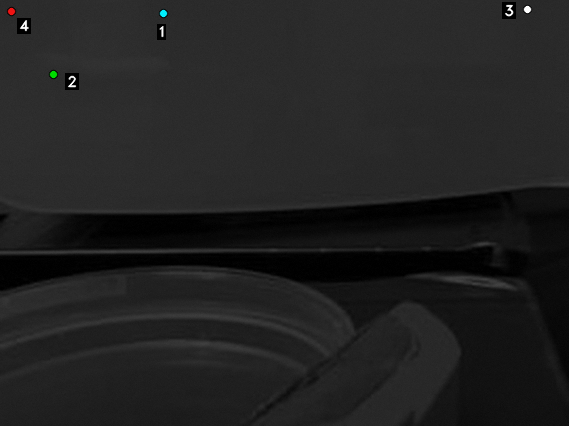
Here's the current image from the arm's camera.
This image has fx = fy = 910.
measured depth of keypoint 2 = 0.32 m
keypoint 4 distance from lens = 0.31 m
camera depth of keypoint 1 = 0.32 m
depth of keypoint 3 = 0.33 m
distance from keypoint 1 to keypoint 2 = 0.04 m
